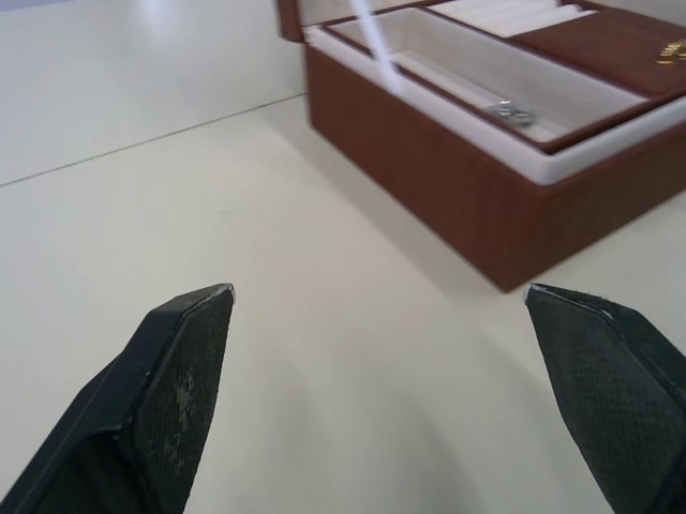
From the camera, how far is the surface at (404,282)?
17.7 cm
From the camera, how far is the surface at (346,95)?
21.7 cm
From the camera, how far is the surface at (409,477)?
11.9 cm
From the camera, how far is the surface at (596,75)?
17.3 cm
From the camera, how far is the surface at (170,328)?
7.0 cm
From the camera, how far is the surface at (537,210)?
14.0 cm
